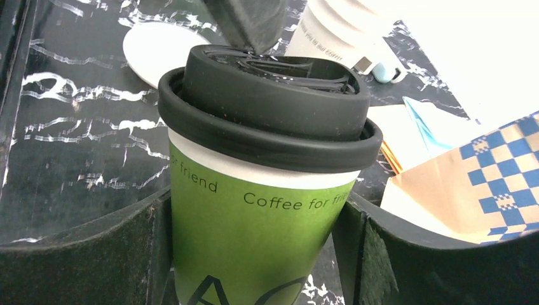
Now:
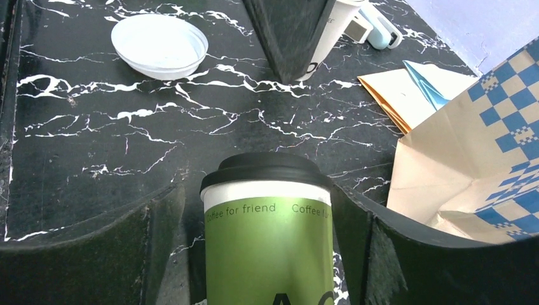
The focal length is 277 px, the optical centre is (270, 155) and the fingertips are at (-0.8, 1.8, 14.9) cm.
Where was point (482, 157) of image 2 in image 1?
[465, 214]
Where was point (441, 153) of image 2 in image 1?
[428, 200]
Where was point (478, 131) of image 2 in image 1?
[464, 188]
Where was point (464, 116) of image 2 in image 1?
[453, 171]
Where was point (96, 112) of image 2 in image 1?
[98, 120]
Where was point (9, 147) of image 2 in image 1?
[7, 144]
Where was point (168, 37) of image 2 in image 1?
[177, 50]
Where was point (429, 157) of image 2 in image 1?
[417, 202]
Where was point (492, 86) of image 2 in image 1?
[483, 149]
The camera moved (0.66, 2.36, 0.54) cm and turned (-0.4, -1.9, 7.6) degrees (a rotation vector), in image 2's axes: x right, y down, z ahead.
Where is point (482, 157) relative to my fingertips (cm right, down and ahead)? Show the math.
In image 1: (465, 214)
Lens distortion: small
With the camera's turn undone = (465, 214) rotated by (0.4, 1.9, -7.6) degrees = (485, 186)
Shift in y = 186 - 157 = 29 px
Pixels from centre = 186 - 155 = 31 px
Depth = (focal length × move down - pixels from centre × move ahead) / shift = (277 × 2.36 - 31 × 0.54) / 29 = (653.72 - 16.74) / 29 = 636.98 / 29 = 22.0 cm
Right of the camera ≈ 17.2 cm
Down from the camera ≈ 0.2 cm
Offset = (right, down, depth) - fingertips = (17.2, 0.2, 22.0) - (-0.8, 1.8, 14.9) = (18.0, -1.6, 7.1) cm
Between the fingers? no
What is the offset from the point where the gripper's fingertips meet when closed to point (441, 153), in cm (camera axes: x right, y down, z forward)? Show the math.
In image 1: (428, 200)
Lens distortion: small
With the camera's turn undone = (428, 200) rotated by (0.4, 1.9, -7.6) degrees = (445, 177)
Shift in y = 177 - 153 = 24 px
Pixels from centre = 177 - 155 = 22 px
Depth = (focal length × move down - pixels from centre × move ahead) / shift = (277 × 2.36 - 22 × 0.54) / 24 = (653.72 - 11.88) / 24 = 641.84 / 24 = 26.7 cm
Right of the camera ≈ 16.7 cm
Down from the camera ≈ -0.2 cm
Offset = (right, down, depth) - fingertips = (16.7, -0.2, 26.7) - (-0.8, 1.8, 14.9) = (17.5, -2.0, 11.8) cm
Between the fingers? no
